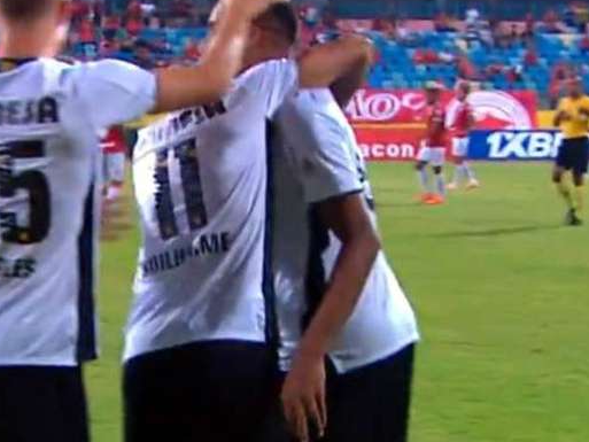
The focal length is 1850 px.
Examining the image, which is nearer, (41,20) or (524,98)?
(41,20)

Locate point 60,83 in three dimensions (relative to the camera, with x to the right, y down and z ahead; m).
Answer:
(-0.57, -0.33, 4.48)

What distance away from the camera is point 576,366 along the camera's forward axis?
12.0 m

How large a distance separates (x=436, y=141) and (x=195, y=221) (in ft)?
83.8

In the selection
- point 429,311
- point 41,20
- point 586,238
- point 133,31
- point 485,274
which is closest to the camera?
point 41,20

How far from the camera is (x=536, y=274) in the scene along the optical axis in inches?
709

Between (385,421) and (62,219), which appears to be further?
(385,421)

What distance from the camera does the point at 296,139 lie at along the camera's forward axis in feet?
16.4

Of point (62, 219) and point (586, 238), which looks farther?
point (586, 238)

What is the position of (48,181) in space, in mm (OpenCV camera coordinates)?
(-597, -95, 4488)

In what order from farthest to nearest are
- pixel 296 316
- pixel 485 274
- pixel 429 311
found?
pixel 485 274, pixel 429 311, pixel 296 316

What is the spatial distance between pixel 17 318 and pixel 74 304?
0.14m

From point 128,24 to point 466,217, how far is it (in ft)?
99.3

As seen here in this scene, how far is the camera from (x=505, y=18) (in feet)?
206

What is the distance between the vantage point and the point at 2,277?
451 centimetres

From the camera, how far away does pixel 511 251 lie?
2037 centimetres

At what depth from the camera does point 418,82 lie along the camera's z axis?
52561 mm

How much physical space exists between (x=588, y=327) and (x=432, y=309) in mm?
1439

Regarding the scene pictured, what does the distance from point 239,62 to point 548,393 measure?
6473mm

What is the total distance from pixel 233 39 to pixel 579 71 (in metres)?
50.3

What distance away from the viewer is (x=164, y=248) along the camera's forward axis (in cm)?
504

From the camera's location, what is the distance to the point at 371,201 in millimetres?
5132

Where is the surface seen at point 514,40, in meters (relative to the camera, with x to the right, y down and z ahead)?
(6.69, -5.47, 56.22)
